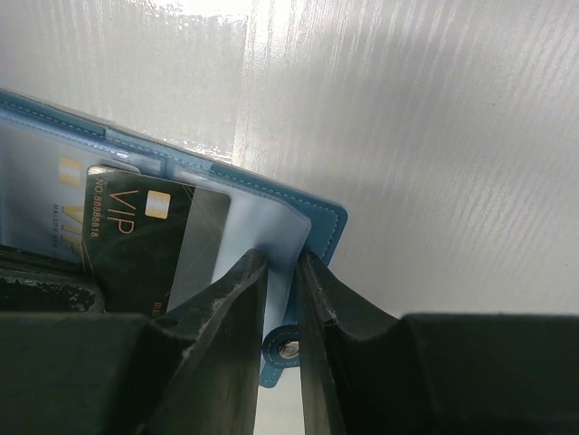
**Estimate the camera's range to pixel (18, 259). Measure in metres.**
Roughly 0.133 metres.

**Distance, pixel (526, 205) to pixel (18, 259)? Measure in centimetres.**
Roughly 20.4 centimetres.

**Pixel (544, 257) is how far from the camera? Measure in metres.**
Roughly 0.156 metres.

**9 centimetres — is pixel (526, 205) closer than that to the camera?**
No.

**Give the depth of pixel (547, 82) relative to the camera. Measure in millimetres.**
Roughly 127 millimetres.

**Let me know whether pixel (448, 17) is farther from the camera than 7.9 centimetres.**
Yes.

